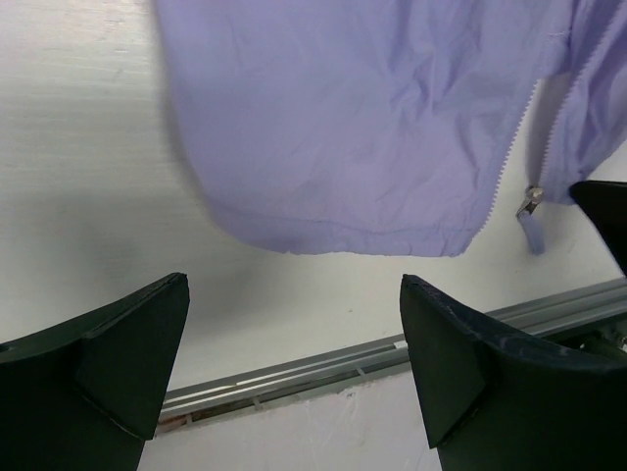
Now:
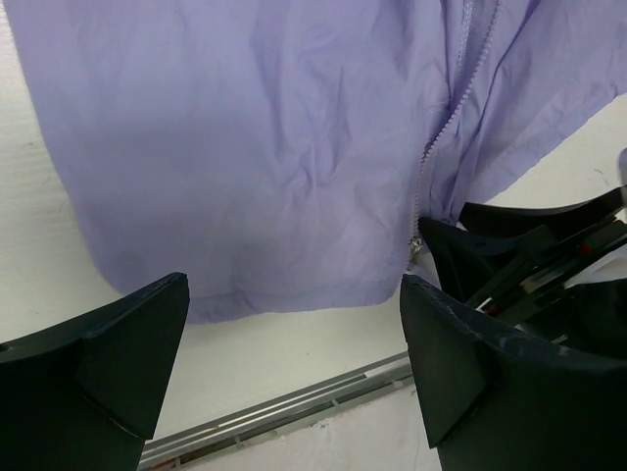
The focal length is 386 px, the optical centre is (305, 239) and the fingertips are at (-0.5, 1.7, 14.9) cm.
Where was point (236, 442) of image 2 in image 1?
[254, 403]
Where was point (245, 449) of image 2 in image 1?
[265, 412]
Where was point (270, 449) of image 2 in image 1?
[292, 414]
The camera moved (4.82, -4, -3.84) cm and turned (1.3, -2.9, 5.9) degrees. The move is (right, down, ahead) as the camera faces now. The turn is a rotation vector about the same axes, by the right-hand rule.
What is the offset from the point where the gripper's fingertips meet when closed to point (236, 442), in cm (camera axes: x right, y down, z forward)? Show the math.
In image 1: (254, 403)
Lens distortion: small
Without the rotation = (254, 403) rotated by (-1.3, 2.9, -5.9) degrees = (291, 416)
Shift in x = 291 - 236 = 55 px
Pixels from centre = 291 - 305 = -14 px
Depth = (focal length × move right - pixels from centre × move ahead) / shift = (386 × 4.82 - (-14) × (-3.84)) / 55 = (1860.52 - 53.76) / 55 = 1806.76 / 55 = 32.9 cm
Right of the camera ≈ -6.0 cm
Down from the camera ≈ 17.4 cm
Offset = (right, down, depth) - fingertips = (-6.0, 17.4, 32.9) - (-0.5, 1.7, 14.9) = (-5.5, 15.7, 18.0) cm
If I closed now, would that point be between the fingertips? no
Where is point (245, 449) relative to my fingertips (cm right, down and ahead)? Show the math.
In image 1: (265, 412)
Lens distortion: small
Without the rotation = (265, 412) rotated by (-1.3, 2.9, -5.9) degrees = (303, 424)
Shift in x = 303 - 245 = 58 px
Pixels from centre = 303 - 305 = -2 px
Depth = (focal length × move right - pixels from centre × move ahead) / shift = (386 × 4.82 - (-2) × (-3.84)) / 58 = (1860.52 - 7.68) / 58 = 1852.84 / 58 = 31.9 cm
Right of the camera ≈ -5.1 cm
Down from the camera ≈ 17.6 cm
Offset = (right, down, depth) - fingertips = (-5.1, 17.6, 31.9) - (-0.5, 1.7, 14.9) = (-4.6, 15.9, 17.0) cm
If I closed now, would that point be between the fingertips? no
